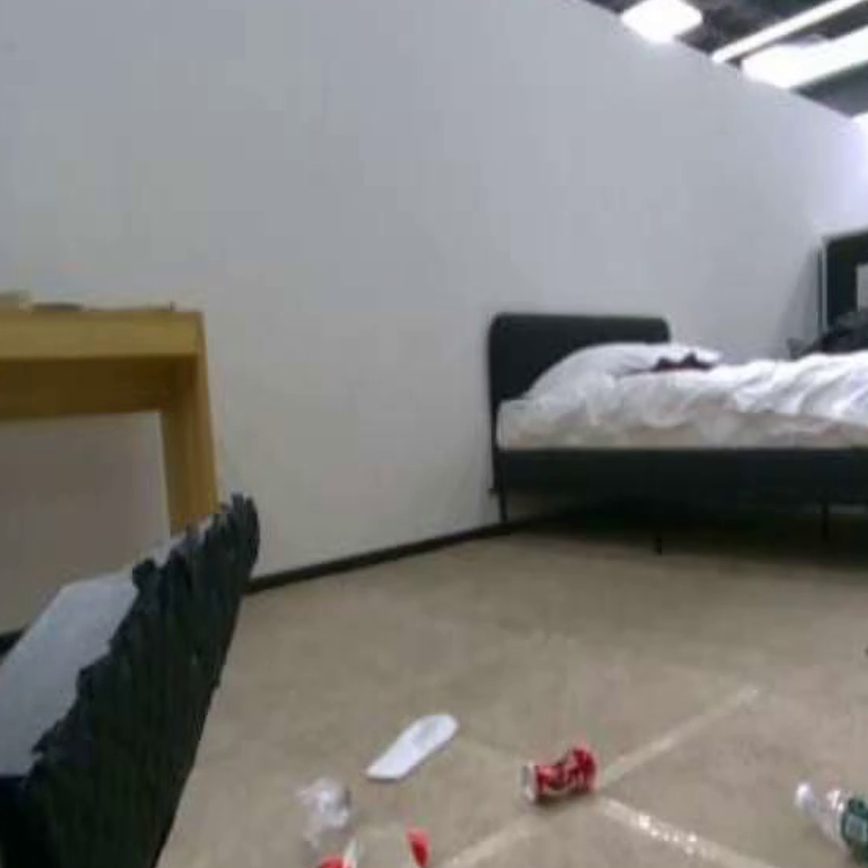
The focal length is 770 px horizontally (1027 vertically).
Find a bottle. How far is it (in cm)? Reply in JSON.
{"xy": [849, 819], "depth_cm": 105.2}
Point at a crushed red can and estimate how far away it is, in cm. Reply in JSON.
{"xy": [571, 775], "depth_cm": 129.2}
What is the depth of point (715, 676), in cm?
177.5
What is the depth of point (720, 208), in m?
5.003
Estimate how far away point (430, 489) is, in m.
3.500
